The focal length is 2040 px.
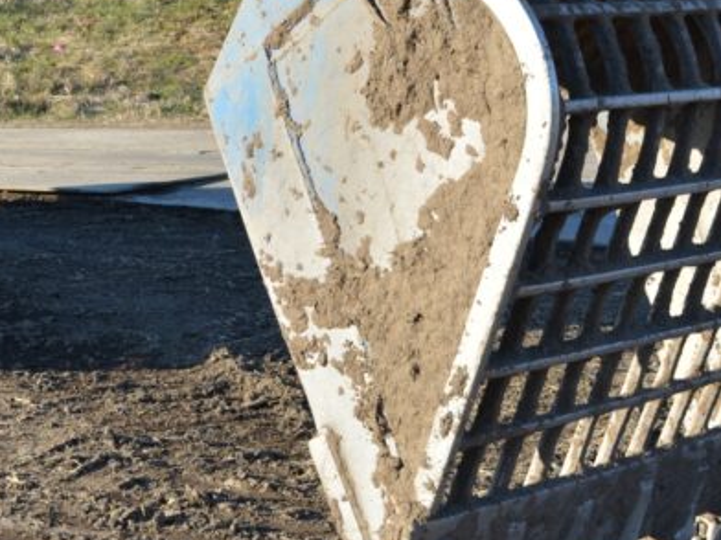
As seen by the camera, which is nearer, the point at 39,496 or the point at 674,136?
the point at 674,136

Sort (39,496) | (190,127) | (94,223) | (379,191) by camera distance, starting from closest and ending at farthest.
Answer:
(379,191) < (39,496) < (94,223) < (190,127)

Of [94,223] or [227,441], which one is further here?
[94,223]

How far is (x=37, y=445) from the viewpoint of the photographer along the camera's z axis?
5768 millimetres

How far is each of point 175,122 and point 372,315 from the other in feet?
34.1

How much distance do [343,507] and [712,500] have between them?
991 mm

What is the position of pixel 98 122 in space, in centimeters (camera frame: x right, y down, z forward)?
(-190, -107, 1474)

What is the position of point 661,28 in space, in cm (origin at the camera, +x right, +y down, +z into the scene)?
(65, -52, 446)

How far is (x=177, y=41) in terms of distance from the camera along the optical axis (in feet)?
71.3

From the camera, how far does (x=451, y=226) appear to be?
13.2ft

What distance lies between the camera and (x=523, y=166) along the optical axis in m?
3.84

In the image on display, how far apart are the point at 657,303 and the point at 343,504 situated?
811mm

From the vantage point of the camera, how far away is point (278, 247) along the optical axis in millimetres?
4338

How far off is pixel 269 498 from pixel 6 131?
29.4 ft

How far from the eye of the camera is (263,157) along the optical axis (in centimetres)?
433

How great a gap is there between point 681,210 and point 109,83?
1437 centimetres

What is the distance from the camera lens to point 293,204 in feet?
14.1

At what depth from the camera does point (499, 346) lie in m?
4.02

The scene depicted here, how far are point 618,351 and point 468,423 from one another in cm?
48

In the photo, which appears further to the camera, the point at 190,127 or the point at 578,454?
the point at 190,127

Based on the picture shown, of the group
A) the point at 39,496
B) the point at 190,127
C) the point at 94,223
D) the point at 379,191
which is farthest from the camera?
the point at 190,127

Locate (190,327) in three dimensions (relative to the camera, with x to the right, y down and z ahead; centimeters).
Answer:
(-61, 21, 737)

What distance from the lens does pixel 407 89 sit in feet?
13.4
